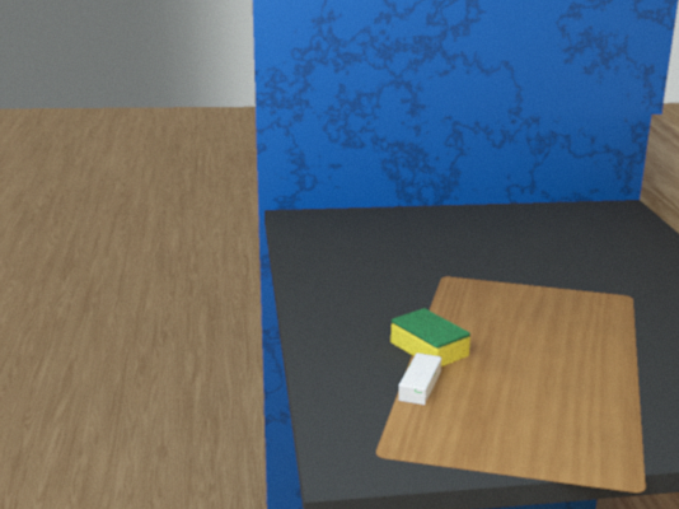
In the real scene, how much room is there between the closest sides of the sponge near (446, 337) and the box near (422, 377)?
0.6 centimeters
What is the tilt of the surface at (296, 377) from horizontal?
0°
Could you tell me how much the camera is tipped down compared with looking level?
23°
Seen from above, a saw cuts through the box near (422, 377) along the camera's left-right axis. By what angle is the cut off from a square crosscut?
18°
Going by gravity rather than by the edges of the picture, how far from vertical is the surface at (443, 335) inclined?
89°
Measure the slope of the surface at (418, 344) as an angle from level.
88°
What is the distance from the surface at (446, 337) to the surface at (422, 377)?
8.6 centimeters
